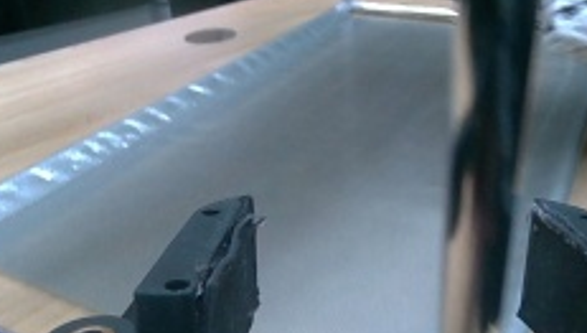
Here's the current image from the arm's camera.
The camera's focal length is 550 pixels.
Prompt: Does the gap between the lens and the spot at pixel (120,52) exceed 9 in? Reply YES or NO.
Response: YES

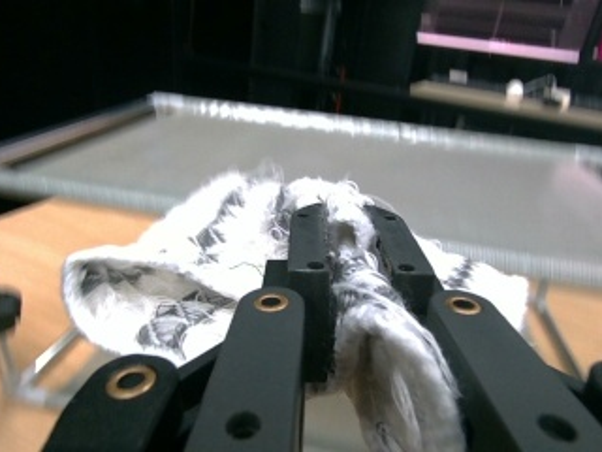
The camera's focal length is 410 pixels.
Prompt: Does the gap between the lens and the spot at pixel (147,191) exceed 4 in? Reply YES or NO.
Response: YES

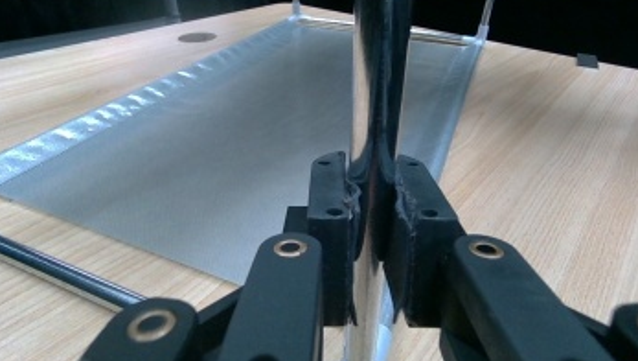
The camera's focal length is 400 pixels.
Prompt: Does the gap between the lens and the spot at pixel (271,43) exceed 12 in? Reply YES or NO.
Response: YES

